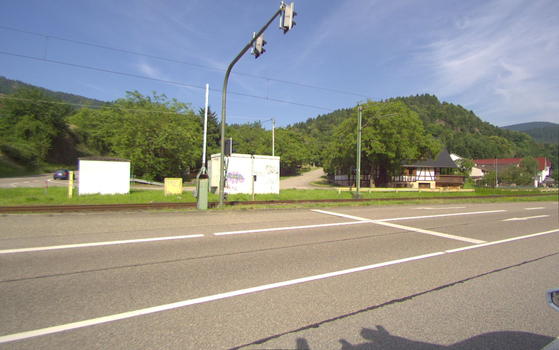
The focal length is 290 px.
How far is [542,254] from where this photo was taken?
582 cm

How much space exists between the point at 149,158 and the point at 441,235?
36881 mm

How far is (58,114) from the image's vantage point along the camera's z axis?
66.3m

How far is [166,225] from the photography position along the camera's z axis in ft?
25.3

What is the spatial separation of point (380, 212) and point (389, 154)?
29.4 m

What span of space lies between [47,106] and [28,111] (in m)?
4.06

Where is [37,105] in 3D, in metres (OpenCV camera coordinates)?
(-55.06, -15.53, 64.77)

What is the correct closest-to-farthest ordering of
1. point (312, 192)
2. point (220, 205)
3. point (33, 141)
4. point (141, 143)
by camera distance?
point (220, 205) → point (312, 192) → point (141, 143) → point (33, 141)

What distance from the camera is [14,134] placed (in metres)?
59.3

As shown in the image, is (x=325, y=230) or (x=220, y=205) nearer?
(x=325, y=230)

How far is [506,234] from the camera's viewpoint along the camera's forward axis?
25.8 ft

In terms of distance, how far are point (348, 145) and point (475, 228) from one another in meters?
29.4

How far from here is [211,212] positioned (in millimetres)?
10724

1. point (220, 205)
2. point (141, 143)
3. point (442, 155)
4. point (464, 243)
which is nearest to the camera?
point (464, 243)

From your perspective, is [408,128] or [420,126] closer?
[420,126]

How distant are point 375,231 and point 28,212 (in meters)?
10.7

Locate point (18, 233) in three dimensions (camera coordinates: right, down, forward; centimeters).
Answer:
(-591, 121, 643)

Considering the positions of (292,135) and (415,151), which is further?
(292,135)

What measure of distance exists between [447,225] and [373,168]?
40.6 m

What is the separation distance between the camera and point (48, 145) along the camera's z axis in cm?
6157

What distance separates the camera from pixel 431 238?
717 cm

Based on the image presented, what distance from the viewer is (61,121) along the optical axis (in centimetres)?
6953

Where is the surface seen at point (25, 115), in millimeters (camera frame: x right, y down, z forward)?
(-54771, -12541, 61259)
